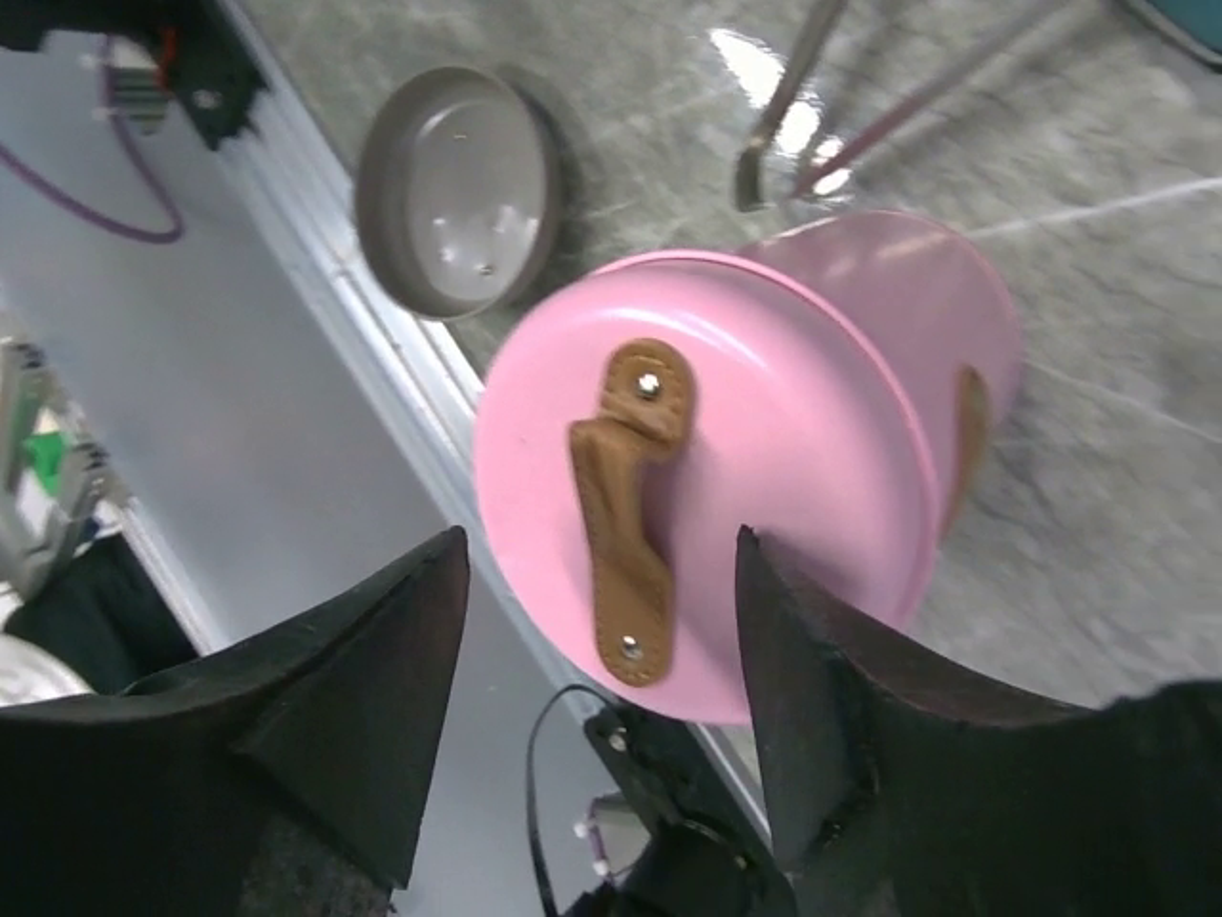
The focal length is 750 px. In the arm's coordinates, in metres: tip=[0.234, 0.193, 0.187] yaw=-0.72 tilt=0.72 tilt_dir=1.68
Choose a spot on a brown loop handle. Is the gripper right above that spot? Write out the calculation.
Brown loop handle: at (642, 425)
Spot straight below the gripper: (612, 536)
Gap right in the picture ≈ 0.004 m
Gap up in the picture ≈ 0.025 m
Picture right, in the arm's axes = (cos(yaw), sin(yaw)) = (cos(-0.72), sin(-0.72)) = (0.752, -0.659)
Picture up, in the arm's axes = (-sin(yaw), cos(yaw)) = (0.659, 0.752)
Move = gap right · picture right + gap up · picture up = 0.004 · (0.752, -0.659) + 0.025 · (0.659, 0.752) = (0.019, 0.016) m
Goal = tip + move = (0.234, 0.193) + (0.019, 0.016) = (0.253, 0.209) m
Distance to move = √(0.019² + 0.016²) = 0.025 m
Lined up (within 0.02 m)? 0.025 ≥ 0.02, so no
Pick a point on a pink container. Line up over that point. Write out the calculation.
Pink container: at (837, 342)
Spot straight below the gripper: (612, 536)
Gap right in the picture ≈ 0.034 m
Gap up in the picture ≈ 0.040 m
Picture right, in the arm's axes = (cos(yaw), sin(yaw)) = (cos(-0.72), sin(-0.72)) = (0.752, -0.659)
Picture up, in the arm's axes = (-sin(yaw), cos(yaw)) = (0.659, 0.752)
Move = gap right · picture right + gap up · picture up = 0.034 · (0.752, -0.659) + 0.040 · (0.659, 0.752) = (0.052, 0.008) m
Goal = tip + move = (0.234, 0.193) + (0.052, 0.008) = (0.286, 0.201) m
Distance to move = √(0.052² + 0.008²) = 0.053 m
Already lined up (within 0.02 m)? 0.053 ≥ 0.02, so no
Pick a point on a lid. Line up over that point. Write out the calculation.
Lid: at (455, 176)
Spot straight below the gripper: (612, 536)
Gap right in the picture ≈ -0.210 m
Gap up in the picture ≈ 0.056 m
Picture right, in the arm's axes = (cos(yaw), sin(yaw)) = (cos(-0.72), sin(-0.72)) = (0.752, -0.659)
Picture up, in the arm's axes = (-sin(yaw), cos(yaw)) = (0.659, 0.752)
Move = gap right · picture right + gap up · picture up = -0.210 · (0.752, -0.659) + 0.056 · (0.659, 0.752) = (-0.121, 0.181) m
Goal = tip + move = (0.234, 0.193) + (-0.121, 0.181) = (0.113, 0.374) m
Distance to move = √((-0.121)² + 0.181²) = 0.218 m
Already lined up (within 0.02 m)? 0.218 ≥ 0.02, so no
